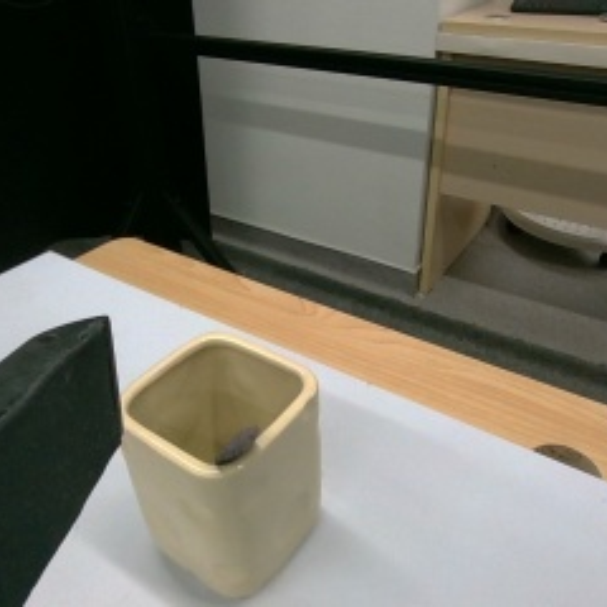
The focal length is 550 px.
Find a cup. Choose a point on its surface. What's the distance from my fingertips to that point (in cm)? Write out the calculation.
Where the fingertips would meet: pixel (363, 335), depth ~ 11.2 cm
Cup: pixel (236, 537), depth ~ 24.6 cm
Ahead = object depth - fingertip depth = 24.6 - 11.2 = 13.4 cm
Right of the fingertips ~ -4.6 cm
Down from the fingertips ~ 9.9 cm
Straight-line distance = sqrt(ahead**2 + right**2 + down**2) = sqrt(13.4**2 + (-4.6)**2 + 9.9**2) = 17.3 cm
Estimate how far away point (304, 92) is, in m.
1.492
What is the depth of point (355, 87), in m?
1.406
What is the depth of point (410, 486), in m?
0.345
